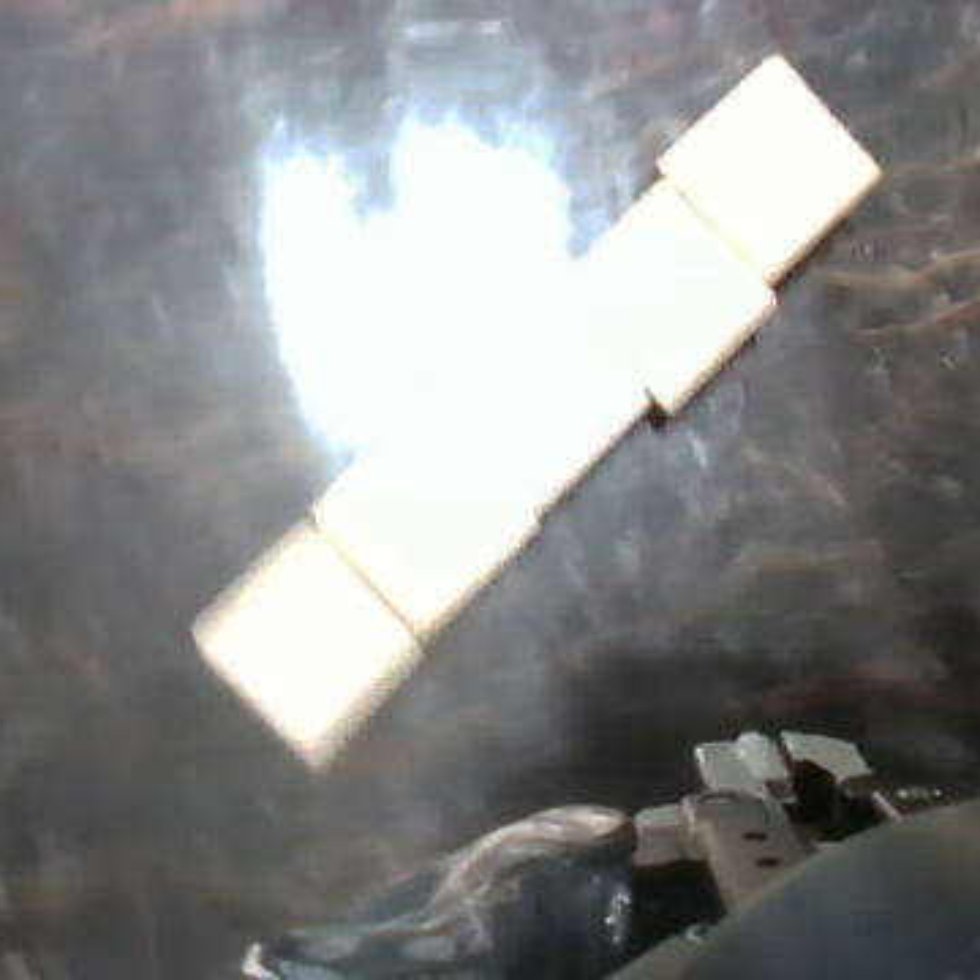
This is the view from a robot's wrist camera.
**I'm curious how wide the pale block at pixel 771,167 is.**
Approximately 47 mm.

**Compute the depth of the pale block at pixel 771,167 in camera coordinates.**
Approximately 370 mm.

